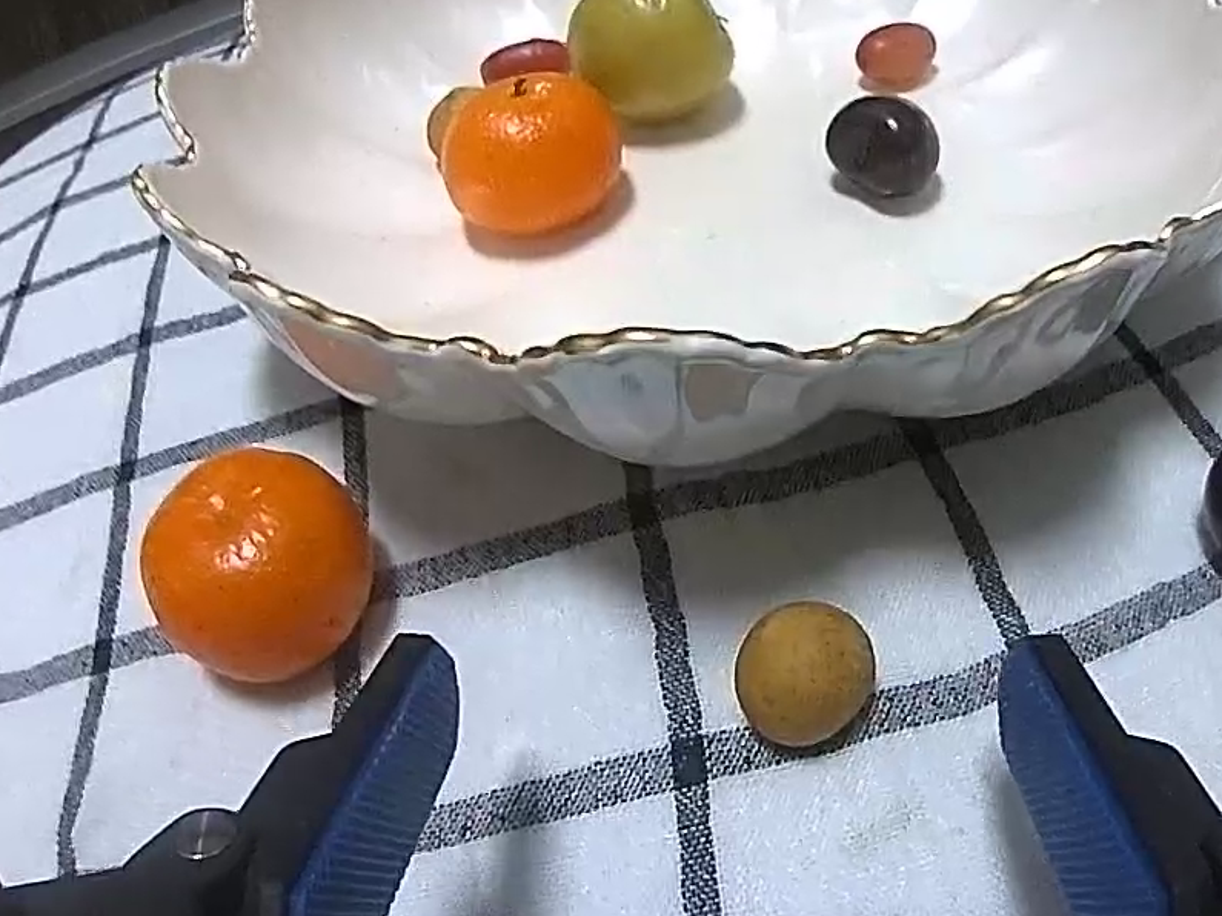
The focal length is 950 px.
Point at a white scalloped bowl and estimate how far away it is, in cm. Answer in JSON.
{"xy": [709, 417], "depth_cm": 13.4}
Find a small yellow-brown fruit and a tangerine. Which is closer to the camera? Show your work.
Small yellow-brown fruit: at (804, 675), depth ≈ 13.8 cm
Tangerine: at (529, 154), depth ≈ 21.7 cm
Comparison: 13.8 < 21.7
Closer to the camera: small yellow-brown fruit
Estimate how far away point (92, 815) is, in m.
0.138
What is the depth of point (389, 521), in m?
0.187
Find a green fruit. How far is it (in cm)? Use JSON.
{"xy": [650, 37], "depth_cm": 24.2}
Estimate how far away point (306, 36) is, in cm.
25.3
